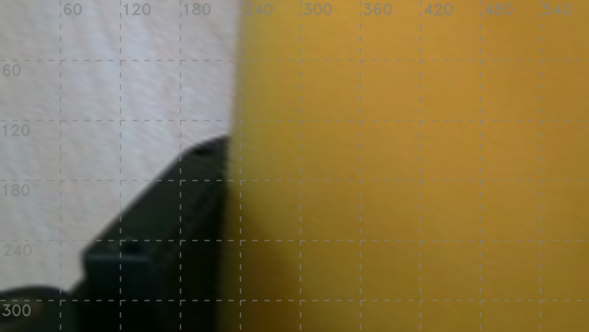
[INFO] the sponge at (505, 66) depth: 6.5 centimetres.
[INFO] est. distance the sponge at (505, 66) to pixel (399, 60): 1.1 centimetres.
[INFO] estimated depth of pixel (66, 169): 12.8 centimetres.
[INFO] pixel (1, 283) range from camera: 13.0 centimetres.
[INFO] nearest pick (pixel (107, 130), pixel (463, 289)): Pixel (463, 289).
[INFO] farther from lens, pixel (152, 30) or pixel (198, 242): Pixel (152, 30).
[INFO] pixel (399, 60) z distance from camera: 6.8 centimetres.
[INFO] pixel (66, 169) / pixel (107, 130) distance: 1.0 centimetres.
